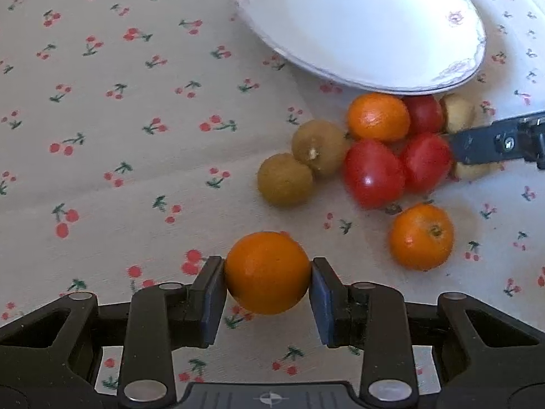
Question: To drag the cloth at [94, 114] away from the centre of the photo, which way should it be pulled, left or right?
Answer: left

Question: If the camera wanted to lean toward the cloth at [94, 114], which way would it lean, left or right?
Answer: left

